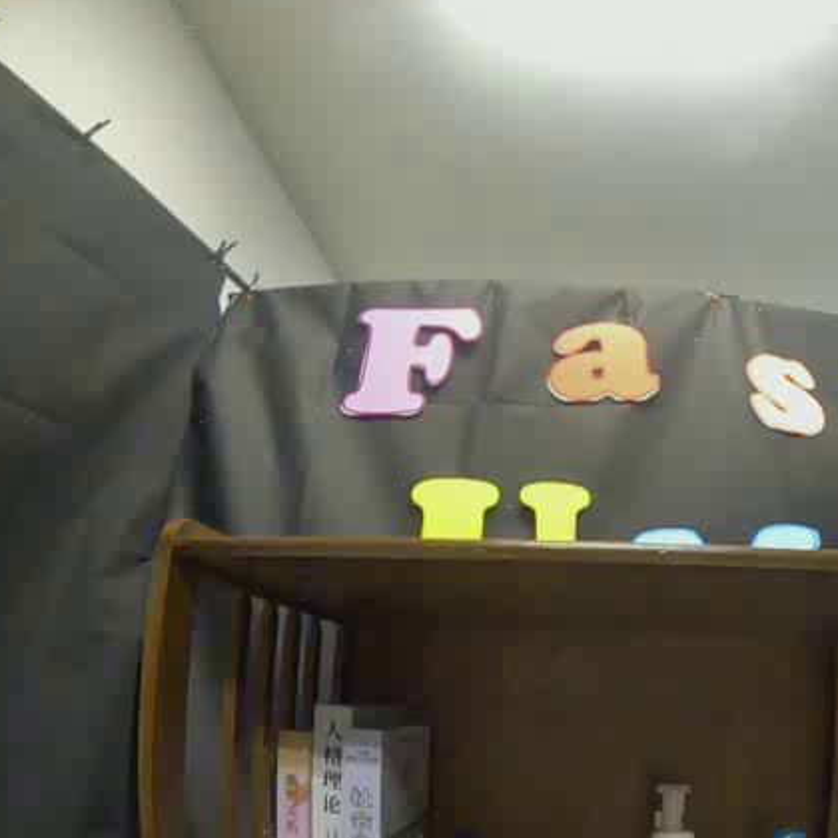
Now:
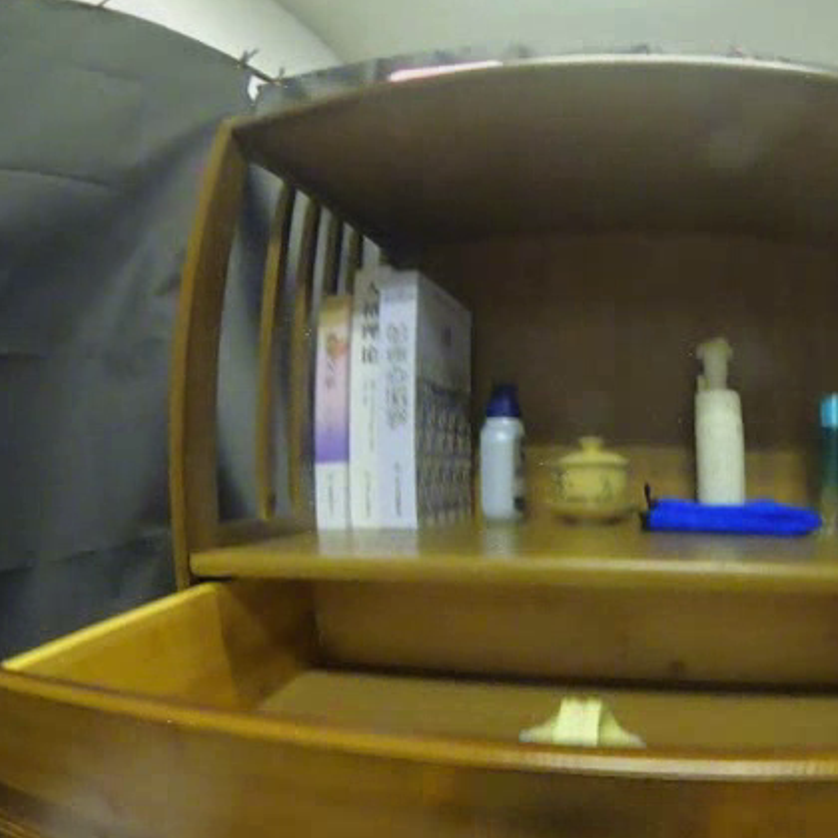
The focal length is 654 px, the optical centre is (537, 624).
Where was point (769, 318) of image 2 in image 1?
[729, 720]
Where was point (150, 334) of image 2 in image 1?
[97, 618]
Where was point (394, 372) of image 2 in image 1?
[357, 836]
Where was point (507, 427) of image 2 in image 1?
out of view
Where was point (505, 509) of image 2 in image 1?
out of view
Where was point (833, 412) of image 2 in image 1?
out of view
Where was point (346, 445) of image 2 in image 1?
out of view
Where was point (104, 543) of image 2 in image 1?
out of view
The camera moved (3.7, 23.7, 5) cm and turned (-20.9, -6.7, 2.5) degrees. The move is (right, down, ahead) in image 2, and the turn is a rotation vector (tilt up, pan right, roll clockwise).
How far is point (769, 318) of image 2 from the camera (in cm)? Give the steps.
Same point in image 1: (729, 720)
Lens distortion: too large to triangulate
Depth ~ 58.0 cm
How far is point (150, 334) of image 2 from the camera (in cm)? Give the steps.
Same point in image 1: (97, 618)
Lens distortion: too large to triangulate
Depth ~ 82.5 cm
